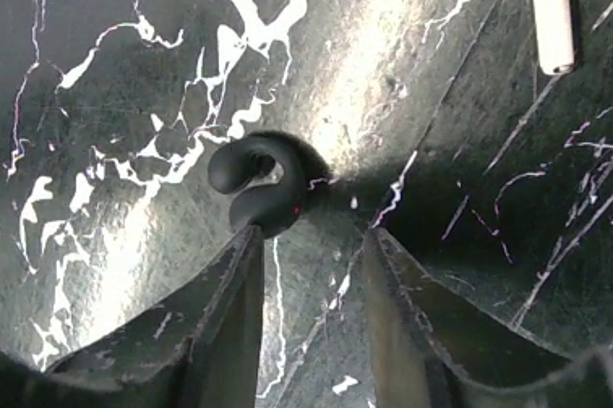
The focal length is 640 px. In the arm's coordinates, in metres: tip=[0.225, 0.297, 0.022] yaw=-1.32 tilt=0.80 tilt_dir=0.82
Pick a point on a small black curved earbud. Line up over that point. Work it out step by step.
Small black curved earbud: pixel (271, 206)
Spot straight below the gripper: (330, 226)
Offset right in the image ≈ -0.012 m
Offset up in the image ≈ 0.005 m
Image right, in the arm's axes = (cos(yaw), sin(yaw)) = (cos(-1.32), sin(-1.32)) = (0.248, -0.969)
Image up, in the arm's axes = (-sin(yaw), cos(yaw)) = (0.969, 0.248)
Move = offset right × image right + offset up × image up = -0.012 × (0.248, -0.969) + 0.005 × (0.969, 0.248) = (0.002, 0.013) m
New position = tip + move = (0.225, 0.297) + (0.002, 0.013) = (0.227, 0.310) m
Length of the move = √(0.002² + 0.013²) = 0.013 m
Lined up already (within 0.02 m)? 0.013 < 0.02, so yes
